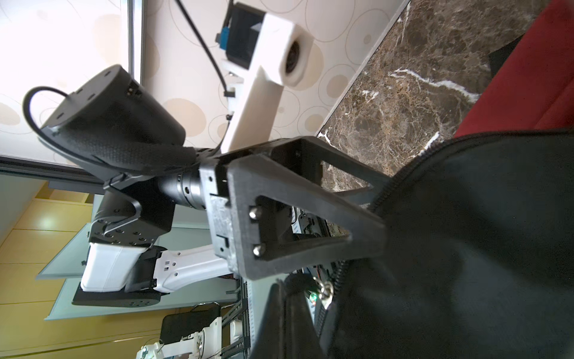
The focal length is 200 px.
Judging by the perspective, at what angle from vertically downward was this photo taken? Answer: 61 deg.
